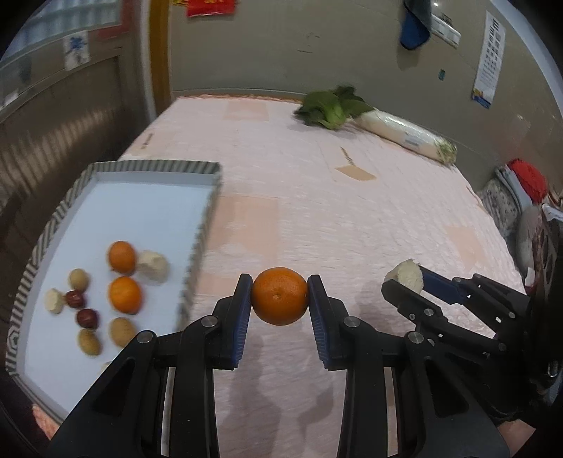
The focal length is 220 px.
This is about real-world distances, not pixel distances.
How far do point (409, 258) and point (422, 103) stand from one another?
80.7 cm

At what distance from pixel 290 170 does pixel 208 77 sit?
1.906 feet

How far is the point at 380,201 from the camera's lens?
309 mm

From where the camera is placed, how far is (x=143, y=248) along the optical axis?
20.4 centimetres

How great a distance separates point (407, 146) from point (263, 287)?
54.1 cm

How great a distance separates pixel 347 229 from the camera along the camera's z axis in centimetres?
26.1

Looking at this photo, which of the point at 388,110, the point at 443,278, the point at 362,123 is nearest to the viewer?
the point at 443,278

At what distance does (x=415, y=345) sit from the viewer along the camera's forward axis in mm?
60

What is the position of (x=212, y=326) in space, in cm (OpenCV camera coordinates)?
(-2.5, 3.7, 7.4)

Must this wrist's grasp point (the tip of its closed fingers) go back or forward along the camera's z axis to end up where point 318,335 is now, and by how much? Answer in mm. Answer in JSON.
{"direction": "back", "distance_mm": 46}

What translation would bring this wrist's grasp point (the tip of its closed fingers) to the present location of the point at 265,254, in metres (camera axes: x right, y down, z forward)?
(-0.013, -0.009, 0.092)

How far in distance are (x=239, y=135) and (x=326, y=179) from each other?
18.8 centimetres

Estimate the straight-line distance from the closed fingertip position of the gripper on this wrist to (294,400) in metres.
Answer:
0.106

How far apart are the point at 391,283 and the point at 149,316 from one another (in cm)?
21.0

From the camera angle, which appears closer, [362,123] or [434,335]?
[434,335]

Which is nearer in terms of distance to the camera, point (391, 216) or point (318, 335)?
point (318, 335)

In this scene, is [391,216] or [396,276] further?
[391,216]

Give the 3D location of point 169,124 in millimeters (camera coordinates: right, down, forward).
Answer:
(-241, -231, 393)

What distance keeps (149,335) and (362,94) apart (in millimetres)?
876

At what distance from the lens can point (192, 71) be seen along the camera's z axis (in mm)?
564

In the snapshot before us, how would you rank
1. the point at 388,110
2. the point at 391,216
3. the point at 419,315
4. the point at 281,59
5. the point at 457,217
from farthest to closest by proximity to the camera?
the point at 388,110 → the point at 281,59 → the point at 457,217 → the point at 391,216 → the point at 419,315

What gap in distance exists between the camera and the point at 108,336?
0.451 feet

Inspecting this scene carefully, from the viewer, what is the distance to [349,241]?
25.0cm

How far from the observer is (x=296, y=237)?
243 millimetres

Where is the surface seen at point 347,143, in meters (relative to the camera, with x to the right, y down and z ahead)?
(0.148, -0.185, 0.421)

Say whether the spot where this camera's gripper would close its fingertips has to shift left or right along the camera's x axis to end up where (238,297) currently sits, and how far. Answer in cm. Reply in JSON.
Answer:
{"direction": "left", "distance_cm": 1.9}

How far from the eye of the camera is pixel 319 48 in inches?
20.57
